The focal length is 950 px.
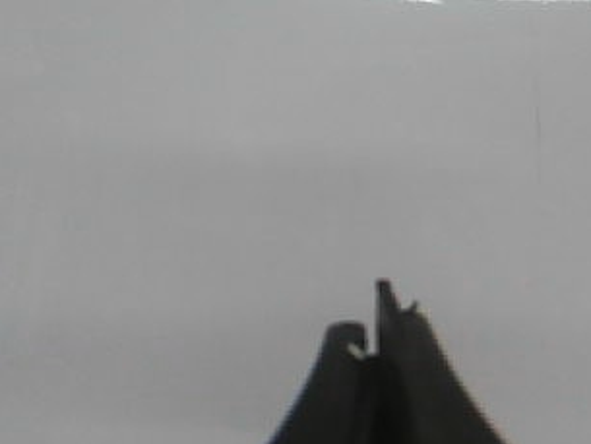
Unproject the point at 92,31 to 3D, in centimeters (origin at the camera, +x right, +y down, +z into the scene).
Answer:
(-7.4, -7.0, 35.1)

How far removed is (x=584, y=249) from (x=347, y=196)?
0.09 m

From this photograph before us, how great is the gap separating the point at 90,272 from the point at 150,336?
0.106 ft

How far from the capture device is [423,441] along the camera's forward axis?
8.6 cm

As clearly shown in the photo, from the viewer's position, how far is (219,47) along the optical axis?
346 mm

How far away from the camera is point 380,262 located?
0.35 metres

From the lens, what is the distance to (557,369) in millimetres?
350

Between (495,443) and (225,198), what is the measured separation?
0.894ft

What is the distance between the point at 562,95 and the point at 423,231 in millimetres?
70

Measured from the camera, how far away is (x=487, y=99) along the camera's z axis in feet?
1.11

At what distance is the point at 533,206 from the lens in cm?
34.2

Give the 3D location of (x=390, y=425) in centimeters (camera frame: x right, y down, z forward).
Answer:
(0.9, 1.9, 9.1)

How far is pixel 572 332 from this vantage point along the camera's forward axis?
0.35 meters

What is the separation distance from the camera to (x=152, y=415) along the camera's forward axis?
369 mm

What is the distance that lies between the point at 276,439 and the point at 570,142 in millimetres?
272

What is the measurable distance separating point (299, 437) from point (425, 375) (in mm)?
16

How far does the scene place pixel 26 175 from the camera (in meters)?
0.36

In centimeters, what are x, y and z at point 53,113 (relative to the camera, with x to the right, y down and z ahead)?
(-8.9, -4.0, 35.6)
